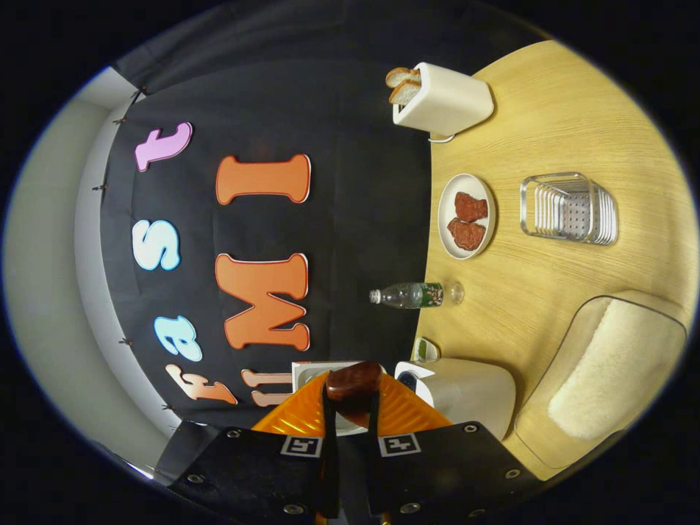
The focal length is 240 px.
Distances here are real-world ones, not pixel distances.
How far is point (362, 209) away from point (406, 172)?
0.20 meters

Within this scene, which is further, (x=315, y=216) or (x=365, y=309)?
(x=365, y=309)

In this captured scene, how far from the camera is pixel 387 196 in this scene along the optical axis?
2.255 feet

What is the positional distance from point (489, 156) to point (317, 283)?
0.61 metres

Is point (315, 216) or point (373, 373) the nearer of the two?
point (373, 373)

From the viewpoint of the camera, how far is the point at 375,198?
684 mm

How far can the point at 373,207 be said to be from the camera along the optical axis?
68.9 centimetres

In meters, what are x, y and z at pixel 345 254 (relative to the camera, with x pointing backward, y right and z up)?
(-0.710, -0.012, 0.026)

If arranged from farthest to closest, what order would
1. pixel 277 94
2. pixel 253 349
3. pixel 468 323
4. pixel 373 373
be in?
pixel 253 349 → pixel 277 94 → pixel 468 323 → pixel 373 373

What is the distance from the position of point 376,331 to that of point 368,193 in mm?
520

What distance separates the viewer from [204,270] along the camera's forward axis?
658 mm

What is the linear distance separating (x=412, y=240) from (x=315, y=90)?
656mm

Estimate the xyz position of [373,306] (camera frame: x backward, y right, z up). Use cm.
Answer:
(-76.0, 7.9, -16.4)

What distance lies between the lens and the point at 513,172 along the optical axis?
311mm

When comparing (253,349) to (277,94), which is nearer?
(277,94)

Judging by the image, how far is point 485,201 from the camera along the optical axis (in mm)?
402

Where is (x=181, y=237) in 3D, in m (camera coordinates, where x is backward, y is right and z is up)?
(-0.624, -0.554, 0.098)

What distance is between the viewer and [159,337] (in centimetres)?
68.3

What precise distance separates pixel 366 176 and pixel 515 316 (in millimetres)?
576

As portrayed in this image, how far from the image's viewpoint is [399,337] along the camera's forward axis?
0.81 meters

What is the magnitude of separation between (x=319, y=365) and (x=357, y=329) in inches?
13.03

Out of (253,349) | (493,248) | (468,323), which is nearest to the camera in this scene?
(493,248)

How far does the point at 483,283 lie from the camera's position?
1.443 feet
